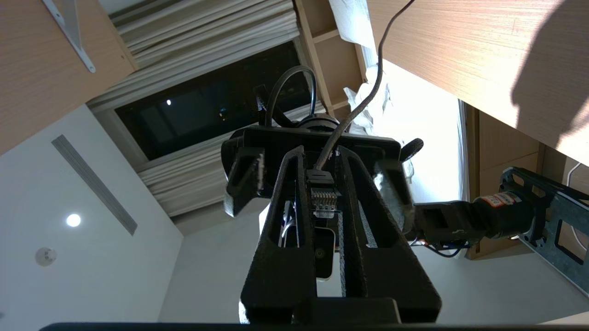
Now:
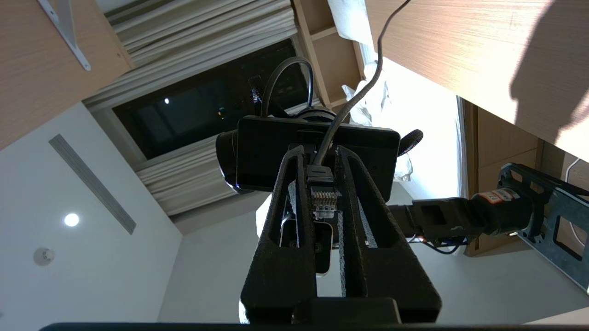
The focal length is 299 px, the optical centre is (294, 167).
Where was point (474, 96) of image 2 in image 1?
[476, 100]
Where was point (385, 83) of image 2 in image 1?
[387, 86]
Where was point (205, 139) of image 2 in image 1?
[207, 141]
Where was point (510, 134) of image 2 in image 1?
[511, 137]
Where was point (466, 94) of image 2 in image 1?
[468, 99]
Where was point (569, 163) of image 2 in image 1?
[570, 167]
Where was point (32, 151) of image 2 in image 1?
[35, 152]
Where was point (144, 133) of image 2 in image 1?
[146, 134]
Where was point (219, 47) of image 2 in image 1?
[222, 49]
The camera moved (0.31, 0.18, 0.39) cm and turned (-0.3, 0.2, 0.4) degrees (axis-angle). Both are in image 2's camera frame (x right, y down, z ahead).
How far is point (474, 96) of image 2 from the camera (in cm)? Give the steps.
In image 1: (476, 100)
Lens distortion: small
Without the rotation = (476, 100) rotated by (0.3, -0.2, -0.4) degrees = (474, 97)
Parallax in y = 97 − 96 = 1 px, too small to triangulate
Depth by eye ≈ 61.3 cm
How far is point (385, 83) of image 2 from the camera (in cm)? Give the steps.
In image 1: (387, 86)
Lens distortion: small
Without the rotation = (387, 86) rotated by (0.3, -0.2, -0.4) degrees = (385, 84)
Parallax in y = 84 − 83 = 1 px, too small to triangulate
Depth by eye ≈ 223.1 cm
